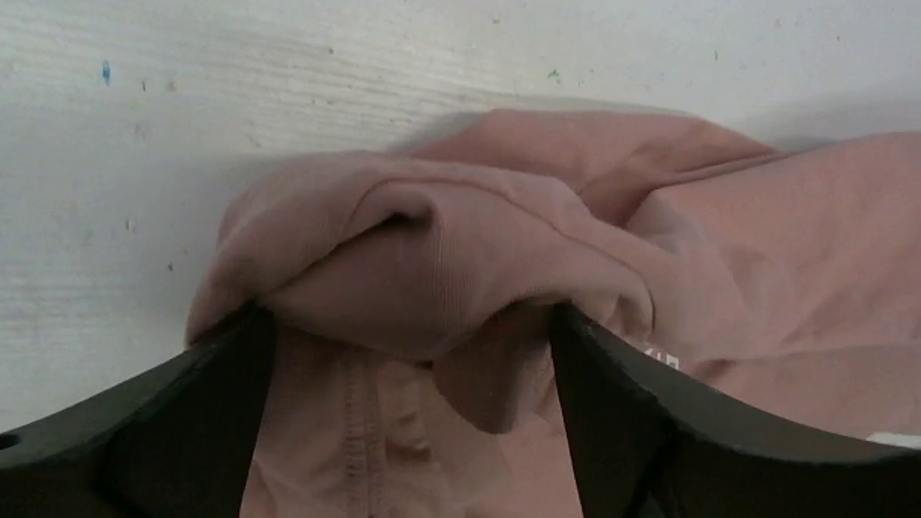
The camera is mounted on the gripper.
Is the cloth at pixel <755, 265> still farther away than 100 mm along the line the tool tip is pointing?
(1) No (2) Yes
1
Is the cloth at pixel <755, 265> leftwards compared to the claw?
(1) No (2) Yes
1
